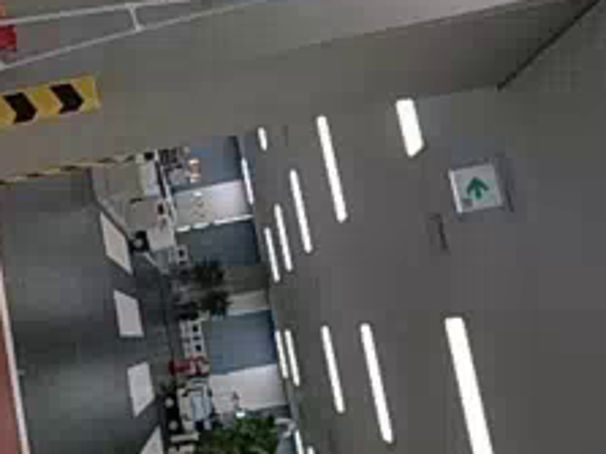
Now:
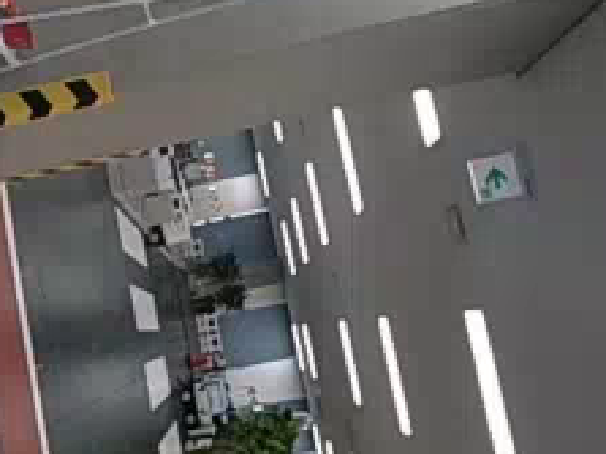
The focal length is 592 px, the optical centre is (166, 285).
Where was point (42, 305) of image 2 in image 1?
[24, 309]
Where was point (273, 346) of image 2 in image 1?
[256, 352]
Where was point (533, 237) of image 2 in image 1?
[513, 247]
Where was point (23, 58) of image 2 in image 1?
[8, 61]
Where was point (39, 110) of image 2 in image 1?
[24, 113]
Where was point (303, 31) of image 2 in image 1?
[288, 39]
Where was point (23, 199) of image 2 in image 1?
[5, 202]
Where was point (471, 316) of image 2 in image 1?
[452, 324]
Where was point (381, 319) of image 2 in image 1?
[363, 326]
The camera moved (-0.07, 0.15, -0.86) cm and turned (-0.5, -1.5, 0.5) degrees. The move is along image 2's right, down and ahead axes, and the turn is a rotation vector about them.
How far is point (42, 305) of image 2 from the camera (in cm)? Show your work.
In image 1: (24, 309)
Lens distortion: small
Without the rotation = (24, 309) rotated by (0.5, 1.5, -0.5) degrees = (41, 305)
Disparity in x = 41 − 42 = -1 px, too small to triangulate
Depth by eye ≈ 365.3 cm
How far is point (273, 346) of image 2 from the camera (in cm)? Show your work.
In image 1: (256, 352)
Lens distortion: small
Without the rotation = (256, 352) rotated by (0.5, 1.5, -0.5) degrees = (272, 346)
Disparity in x = 272 − 273 = -1 px, too small to triangulate
Depth by eye ≈ 1093.8 cm
